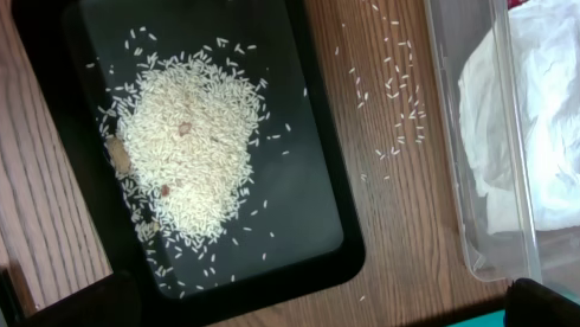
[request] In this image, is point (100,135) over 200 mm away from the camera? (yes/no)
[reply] yes
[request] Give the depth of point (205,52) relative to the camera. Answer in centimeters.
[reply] approx. 30.6 cm
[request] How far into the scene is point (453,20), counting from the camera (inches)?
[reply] approx. 12.3 in
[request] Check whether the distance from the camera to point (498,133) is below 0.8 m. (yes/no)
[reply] yes
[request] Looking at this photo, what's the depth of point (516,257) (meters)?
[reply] approx. 0.345 m
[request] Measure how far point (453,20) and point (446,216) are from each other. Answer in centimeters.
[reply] approx. 17.3 cm
